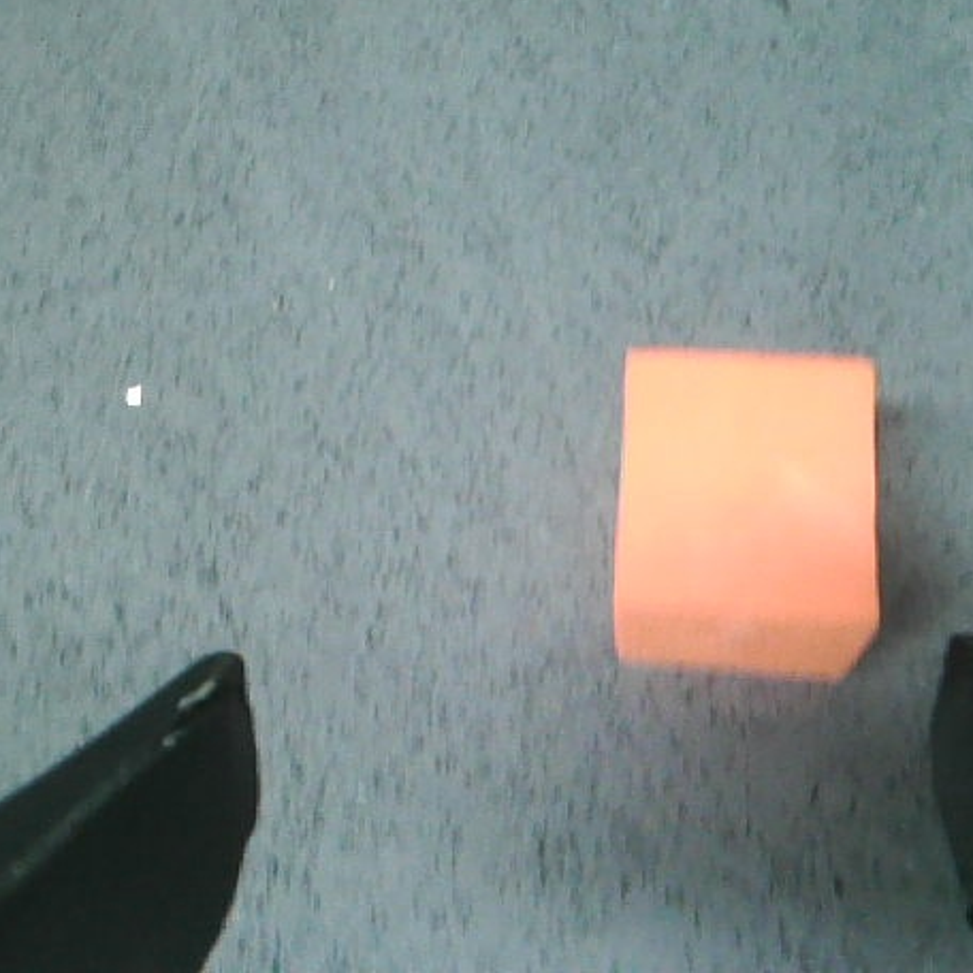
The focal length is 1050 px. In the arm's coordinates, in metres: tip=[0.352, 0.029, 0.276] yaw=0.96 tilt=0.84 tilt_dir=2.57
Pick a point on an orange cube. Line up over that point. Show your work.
Orange cube: pixel (747, 513)
Going straight down, the gripper lands at: (651, 868)
Offset right in the picture ≈ 0.026 m
Offset up in the picture ≈ 0.067 m
Picture right, in the arm's axes = (cos(yaw), sin(yaw)) = (cos(0.96), sin(0.96)) = (0.574, 0.819)
Picture up, in the arm's axes = (-sin(yaw), cos(yaw)) = (-0.819, 0.574)
Move = offset right × picture right + offset up × picture up = 0.026 × (0.574, 0.819) + 0.067 × (-0.819, 0.574) = (-0.040, 0.060) m
Target = tip + move = (0.352, 0.029) + (-0.040, 0.060) = (0.312, 0.089) m
Length of the move = √((-0.040)² + 0.060²) = 0.072 m
Lined up already (within 0.02 m)? 0.072 ≥ 0.02, so no
